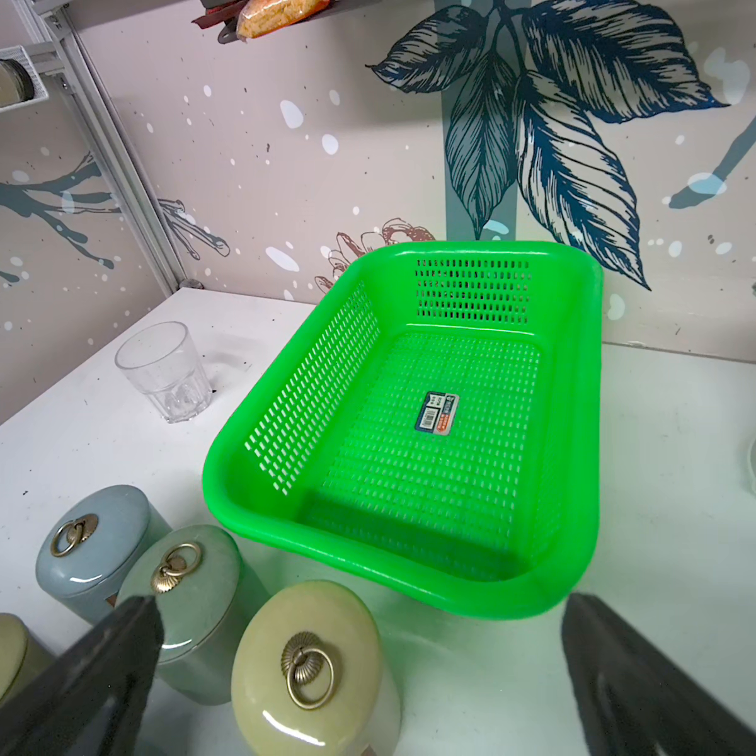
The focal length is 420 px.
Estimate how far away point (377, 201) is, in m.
0.562
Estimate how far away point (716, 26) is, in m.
0.337
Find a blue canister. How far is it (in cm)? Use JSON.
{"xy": [113, 526], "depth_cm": 29.9}
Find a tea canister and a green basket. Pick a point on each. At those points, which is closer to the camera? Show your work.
Tea canister: at (315, 691), depth ~ 19.9 cm
Green basket: at (462, 518), depth ~ 34.8 cm
Compare the depths: 19.9 < 34.8
Answer: tea canister
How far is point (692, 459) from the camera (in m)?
0.350
